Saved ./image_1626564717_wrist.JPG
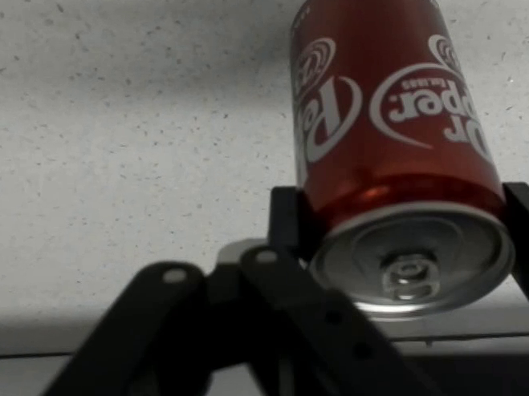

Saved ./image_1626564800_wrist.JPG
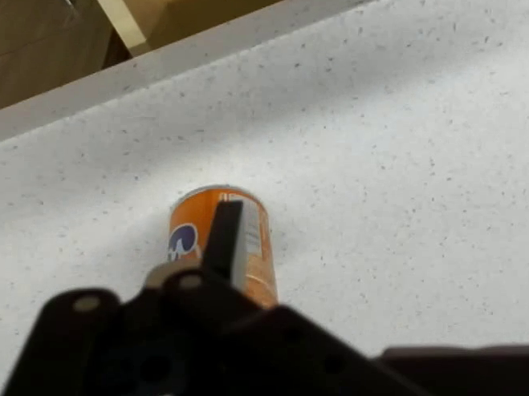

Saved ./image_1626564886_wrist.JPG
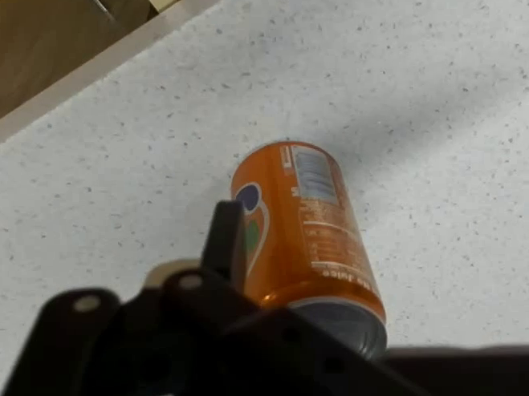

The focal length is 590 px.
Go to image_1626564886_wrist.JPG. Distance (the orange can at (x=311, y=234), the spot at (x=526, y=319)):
23 cm
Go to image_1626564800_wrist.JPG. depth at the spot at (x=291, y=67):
28 cm
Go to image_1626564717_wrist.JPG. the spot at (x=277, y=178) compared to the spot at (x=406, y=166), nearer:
The spot at (x=406, y=166)
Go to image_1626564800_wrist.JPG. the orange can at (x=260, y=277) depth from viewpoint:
29 cm
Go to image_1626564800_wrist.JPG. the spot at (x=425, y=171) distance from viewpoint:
34 cm
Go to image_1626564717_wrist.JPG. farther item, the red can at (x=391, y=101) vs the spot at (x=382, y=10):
The spot at (x=382, y=10)
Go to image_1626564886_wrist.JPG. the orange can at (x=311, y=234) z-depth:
23 cm
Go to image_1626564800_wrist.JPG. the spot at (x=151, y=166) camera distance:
32 cm
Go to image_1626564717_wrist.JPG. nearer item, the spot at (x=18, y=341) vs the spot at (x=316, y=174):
The spot at (x=316, y=174)
